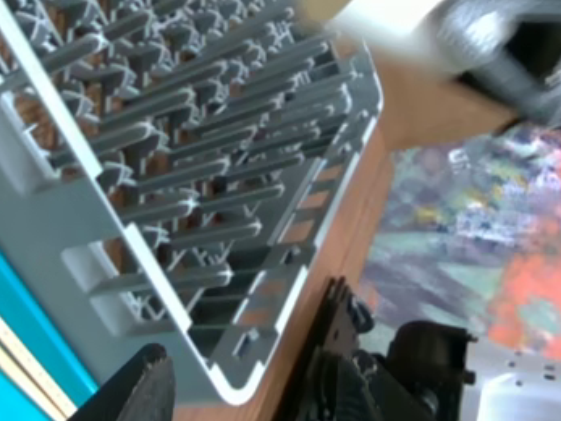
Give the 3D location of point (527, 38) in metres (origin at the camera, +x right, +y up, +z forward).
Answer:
(0.109, 0.076, 0.231)

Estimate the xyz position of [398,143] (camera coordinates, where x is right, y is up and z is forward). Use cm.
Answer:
(22.2, 12.8, 100.1)

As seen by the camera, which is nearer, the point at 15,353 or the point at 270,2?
the point at 15,353

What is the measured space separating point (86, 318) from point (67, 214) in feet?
0.233

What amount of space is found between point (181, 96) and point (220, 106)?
16.8 centimetres

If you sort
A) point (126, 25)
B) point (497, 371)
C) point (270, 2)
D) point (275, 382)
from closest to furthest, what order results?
point (126, 25) < point (497, 371) < point (275, 382) < point (270, 2)

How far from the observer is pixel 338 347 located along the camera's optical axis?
0.598m

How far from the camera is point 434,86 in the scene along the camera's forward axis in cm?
92.3

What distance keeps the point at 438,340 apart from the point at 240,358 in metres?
0.233

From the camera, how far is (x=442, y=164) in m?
0.999

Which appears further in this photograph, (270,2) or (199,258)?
(270,2)

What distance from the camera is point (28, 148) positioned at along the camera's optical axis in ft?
0.839

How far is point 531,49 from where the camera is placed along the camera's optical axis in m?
0.233

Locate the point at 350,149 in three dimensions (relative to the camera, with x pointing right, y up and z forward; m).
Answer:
(0.075, 0.067, 0.576)

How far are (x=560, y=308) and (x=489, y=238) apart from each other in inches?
7.89

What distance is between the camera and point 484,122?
3.032ft

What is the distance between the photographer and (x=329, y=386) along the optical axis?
536mm

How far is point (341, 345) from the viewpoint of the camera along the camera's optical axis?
60.7 centimetres

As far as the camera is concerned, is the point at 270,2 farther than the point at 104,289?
Yes

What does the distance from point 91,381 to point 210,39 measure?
337 mm

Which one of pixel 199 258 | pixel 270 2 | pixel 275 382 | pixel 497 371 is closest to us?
pixel 199 258

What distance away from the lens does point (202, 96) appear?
18.91 inches

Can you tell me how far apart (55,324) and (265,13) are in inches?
17.20
